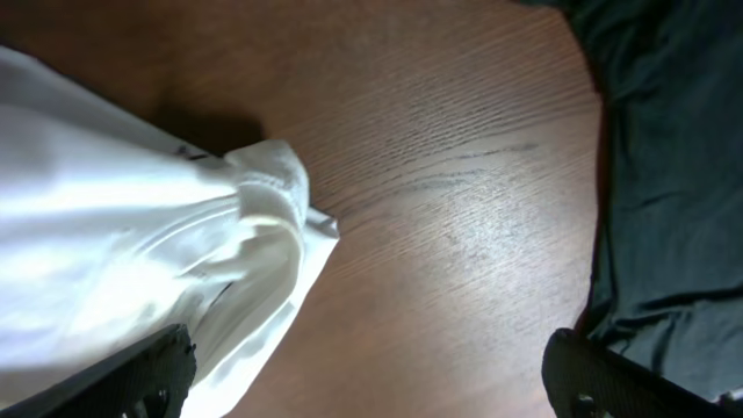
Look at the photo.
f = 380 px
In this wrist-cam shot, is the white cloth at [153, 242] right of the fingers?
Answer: no
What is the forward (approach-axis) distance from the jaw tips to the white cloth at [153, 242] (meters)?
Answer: 0.083
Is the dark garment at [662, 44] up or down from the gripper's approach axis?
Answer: up
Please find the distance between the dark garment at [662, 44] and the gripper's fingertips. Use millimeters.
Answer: 231
